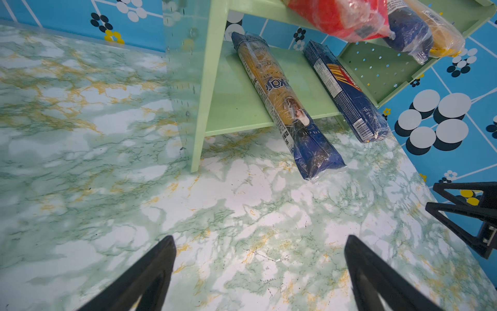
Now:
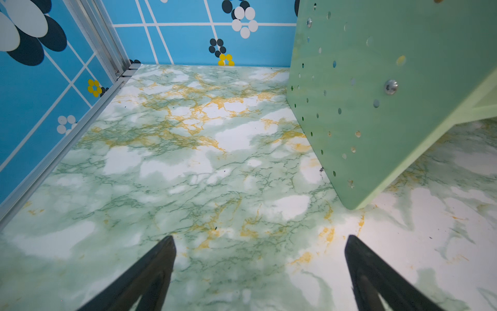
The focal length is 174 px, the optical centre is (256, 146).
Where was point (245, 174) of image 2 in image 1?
[119, 152]
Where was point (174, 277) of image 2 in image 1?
[53, 219]
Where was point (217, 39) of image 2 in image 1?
[100, 14]
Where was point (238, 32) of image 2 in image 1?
[125, 14]
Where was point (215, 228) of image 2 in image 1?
[89, 188]
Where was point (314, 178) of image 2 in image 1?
[174, 154]
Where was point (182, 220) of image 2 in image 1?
[59, 185]
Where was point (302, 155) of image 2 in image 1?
[169, 138]
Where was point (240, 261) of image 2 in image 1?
[108, 206]
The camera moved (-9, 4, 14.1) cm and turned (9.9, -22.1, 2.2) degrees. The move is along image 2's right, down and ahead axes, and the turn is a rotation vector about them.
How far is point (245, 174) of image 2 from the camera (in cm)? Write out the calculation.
Same point in image 1: (119, 152)
Lens distortion: small
Corrected for the turn = (119, 152) rotated by (-9.9, 22.1, -2.2) degrees = (205, 182)
Parallax in x = 205 - 245 = -40 px
Pixels from centre = 205 - 256 = -51 px
Depth = (focal length * move right - pixels from centre * move ahead) / parallax = (174 * (-9) - (-51) * 14.1) / (-40) = (-1566 - (-719.1)) / (-40) = -846.9 / (-40) = 21.2 cm
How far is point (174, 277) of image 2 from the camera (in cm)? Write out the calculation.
Same point in image 1: (53, 219)
Lens distortion: small, but non-square pixels can throw off triangulation
Estimated depth: about 14.7 cm
